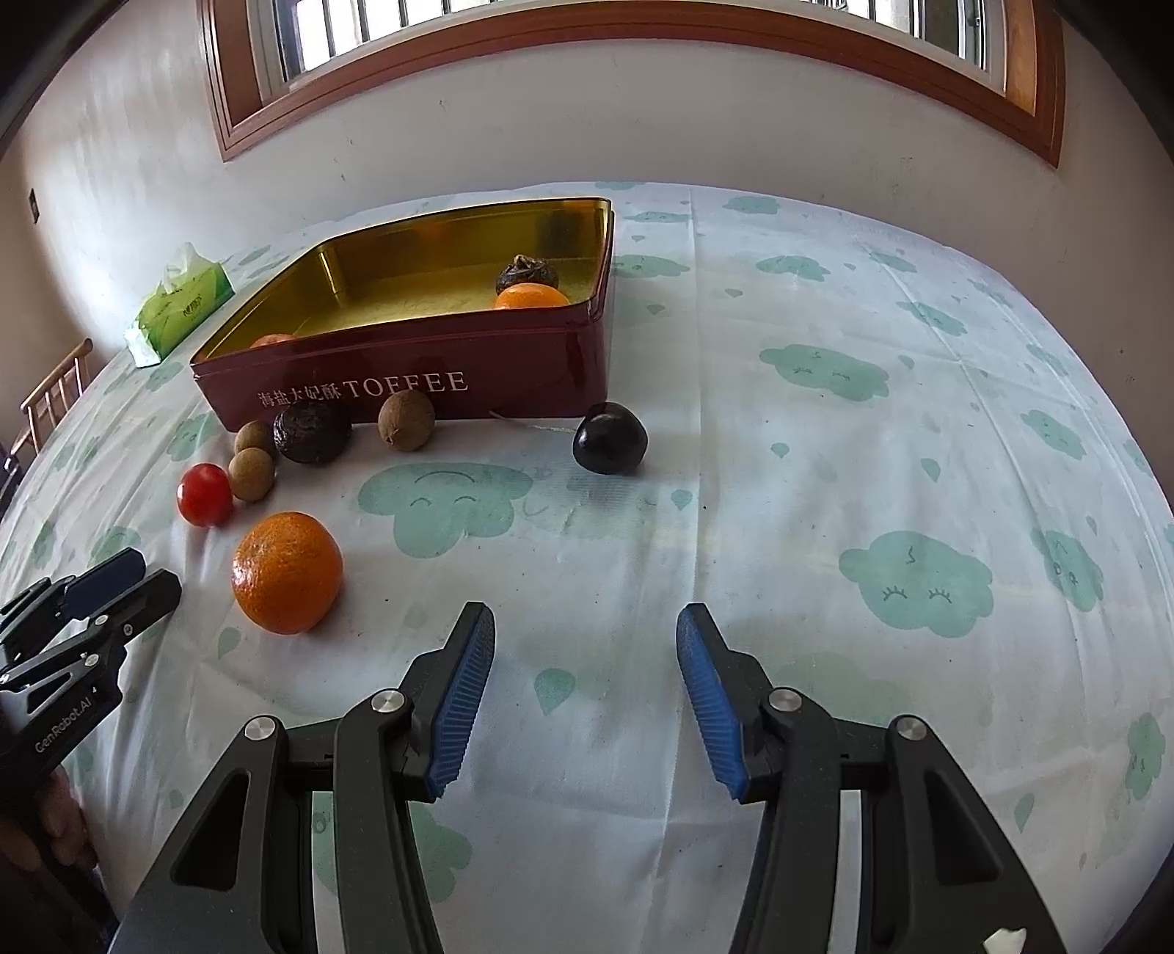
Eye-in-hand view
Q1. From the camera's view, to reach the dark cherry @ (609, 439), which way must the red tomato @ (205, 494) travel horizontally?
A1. Right.

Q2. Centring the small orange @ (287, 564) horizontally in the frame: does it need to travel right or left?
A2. Right.

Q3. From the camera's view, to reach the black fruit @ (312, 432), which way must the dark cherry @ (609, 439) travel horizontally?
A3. Left.

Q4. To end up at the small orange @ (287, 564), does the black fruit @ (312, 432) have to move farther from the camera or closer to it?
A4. Closer.

